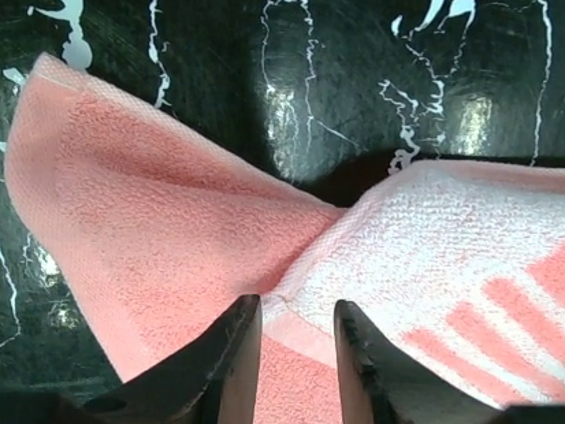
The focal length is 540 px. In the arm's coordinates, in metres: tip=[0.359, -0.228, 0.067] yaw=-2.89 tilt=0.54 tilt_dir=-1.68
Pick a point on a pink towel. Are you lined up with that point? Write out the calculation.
Pink towel: at (531, 283)
Spot straight below the gripper: (274, 260)
Gap right in the picture ≈ 0.089 m
Gap up in the picture ≈ -0.007 m
Picture right, in the arm's axes = (cos(yaw), sin(yaw)) = (cos(-2.89), sin(-2.89)) = (-0.969, -0.249)
Picture up, in the arm's axes = (-sin(yaw), cos(yaw)) = (0.249, -0.969)
Move = gap right × picture right + gap up × picture up = 0.089 × (-0.969, -0.249) + (-0.007) × (0.249, -0.969) = (-0.088, -0.015) m
Target = tip + move = (0.359, -0.228) + (-0.088, -0.015) = (0.271, -0.243) m
Distance to move = √((-0.088)² + (-0.015)²) = 0.089 m
Lined up (within 0.02 m)? 0.089 ≥ 0.02, so no
